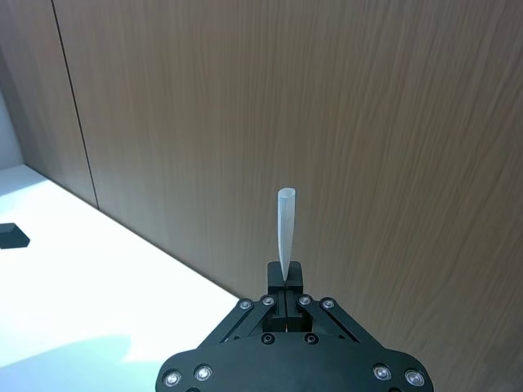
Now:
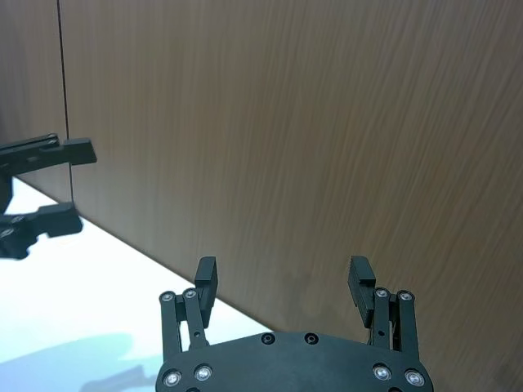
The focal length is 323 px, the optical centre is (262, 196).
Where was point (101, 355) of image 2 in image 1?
[118, 353]
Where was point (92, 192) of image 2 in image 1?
[111, 191]
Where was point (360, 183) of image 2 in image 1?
[356, 180]
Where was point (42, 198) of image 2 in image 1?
[71, 197]
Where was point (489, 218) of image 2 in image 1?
[503, 218]
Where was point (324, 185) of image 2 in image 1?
[319, 183]
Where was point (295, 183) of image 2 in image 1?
[290, 181]
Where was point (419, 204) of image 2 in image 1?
[421, 202]
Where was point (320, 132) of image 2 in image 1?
[310, 126]
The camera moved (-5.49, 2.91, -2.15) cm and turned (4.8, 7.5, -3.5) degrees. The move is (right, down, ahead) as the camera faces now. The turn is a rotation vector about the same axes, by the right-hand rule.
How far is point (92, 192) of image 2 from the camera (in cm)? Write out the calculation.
In image 1: (111, 191)
Lens distortion: small
Corrected for the turn = (111, 191) rotated by (-4.8, -7.5, 3.5) degrees = (55, 207)
Shift in x = 55 - 92 = -37 px
Pixels from centre = 55 - 262 = -207 px
Depth = (focal length × move right - pixels from centre × move ahead) / shift = (323 × (-5.49) - (-207) × (-2.15)) / (-37) = (-1773.27 - 445.05) / (-37) = -2218.32 / (-37) = 60.0 cm
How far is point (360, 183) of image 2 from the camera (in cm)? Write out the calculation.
In image 1: (356, 180)
Lens distortion: small
Corrected for the turn = (356, 180) rotated by (-4.8, -7.5, 3.5) degrees = (312, 212)
Shift in x = 312 - 360 = -48 px
Pixels from centre = 312 - 262 = 50 px
Depth = (focal length × move right - pixels from centre × move ahead) / shift = (323 × (-5.49) - 50 × (-2.15)) / (-48) = (-1773.27 - (-107.5)) / (-48) = -1665.77 / (-48) = 34.7 cm
